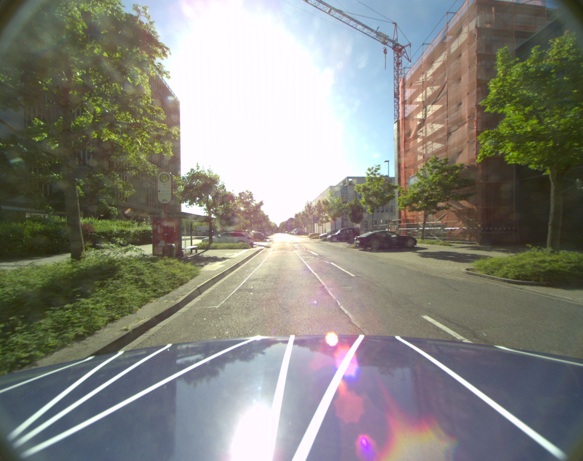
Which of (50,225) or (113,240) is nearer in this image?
(50,225)

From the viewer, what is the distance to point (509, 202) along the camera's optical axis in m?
16.2

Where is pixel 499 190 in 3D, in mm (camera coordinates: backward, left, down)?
(-16033, -16172, -3302)

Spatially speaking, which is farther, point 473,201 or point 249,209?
point 249,209

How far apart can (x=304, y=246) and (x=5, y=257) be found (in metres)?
18.3

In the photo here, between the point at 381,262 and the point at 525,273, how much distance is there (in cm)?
526

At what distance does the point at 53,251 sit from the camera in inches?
456

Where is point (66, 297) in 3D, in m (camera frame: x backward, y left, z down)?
(-3.47, 3.84, 1.09)

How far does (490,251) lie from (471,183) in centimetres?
555

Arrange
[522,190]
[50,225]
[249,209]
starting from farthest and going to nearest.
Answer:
[249,209] → [522,190] → [50,225]

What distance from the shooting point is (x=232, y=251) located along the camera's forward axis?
14650 millimetres

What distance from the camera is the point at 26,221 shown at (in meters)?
12.1

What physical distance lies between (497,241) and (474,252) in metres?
7.16

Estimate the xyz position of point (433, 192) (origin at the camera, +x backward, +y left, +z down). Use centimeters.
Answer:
(-1718, -1180, -336)

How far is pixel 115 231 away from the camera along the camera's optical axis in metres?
16.1

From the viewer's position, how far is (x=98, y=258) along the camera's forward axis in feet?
18.9

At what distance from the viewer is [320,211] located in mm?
36759

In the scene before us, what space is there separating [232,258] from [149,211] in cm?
3216

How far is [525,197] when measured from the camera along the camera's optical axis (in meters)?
17.3

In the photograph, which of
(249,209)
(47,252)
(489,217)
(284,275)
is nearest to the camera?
(284,275)

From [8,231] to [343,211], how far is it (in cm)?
2686

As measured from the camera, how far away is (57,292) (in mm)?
3396
